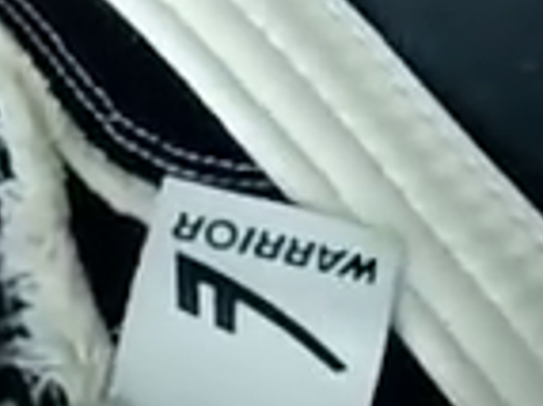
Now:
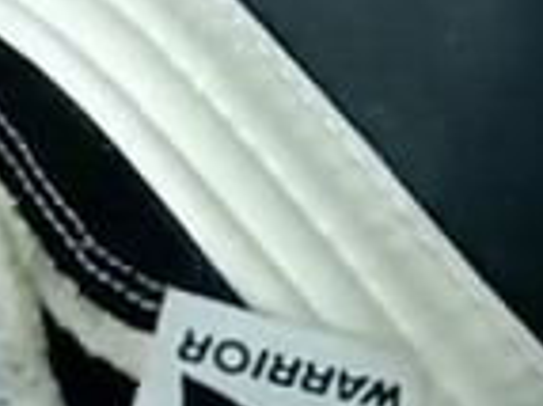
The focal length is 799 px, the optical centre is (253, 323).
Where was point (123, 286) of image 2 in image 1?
[149, 154]
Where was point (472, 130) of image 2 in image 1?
out of view
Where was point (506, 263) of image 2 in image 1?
[509, 115]
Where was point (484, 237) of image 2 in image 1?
[486, 91]
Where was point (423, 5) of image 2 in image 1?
out of view
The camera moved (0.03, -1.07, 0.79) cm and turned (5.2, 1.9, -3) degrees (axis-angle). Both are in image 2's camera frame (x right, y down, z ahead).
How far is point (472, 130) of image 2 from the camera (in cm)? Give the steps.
In image 1: out of view, so can't triangulate
Depth by eye ≈ 10.4 cm
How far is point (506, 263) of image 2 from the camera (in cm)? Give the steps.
In image 1: (509, 115)
Lens distortion: too large to triangulate
Depth by eye ≈ 10.9 cm
